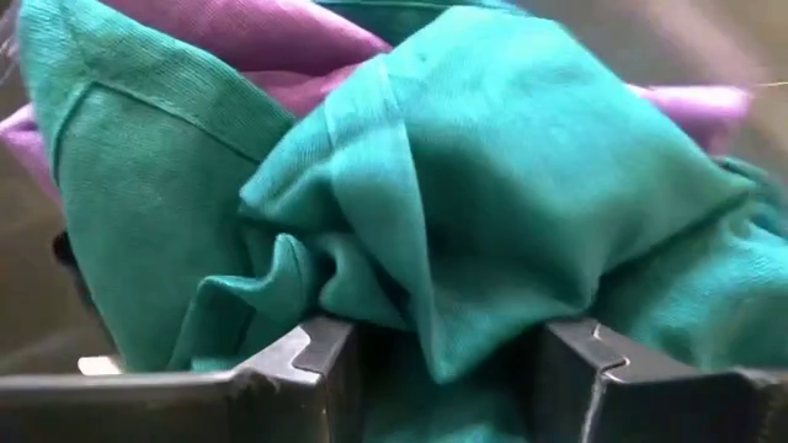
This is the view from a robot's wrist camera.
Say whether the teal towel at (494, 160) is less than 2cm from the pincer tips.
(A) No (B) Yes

A

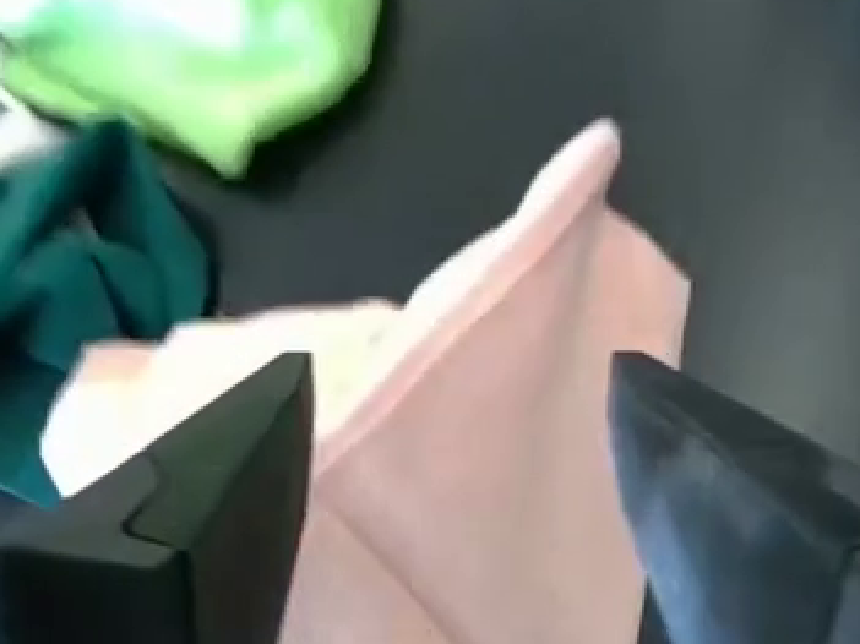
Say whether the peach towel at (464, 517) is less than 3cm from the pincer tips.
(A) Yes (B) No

B

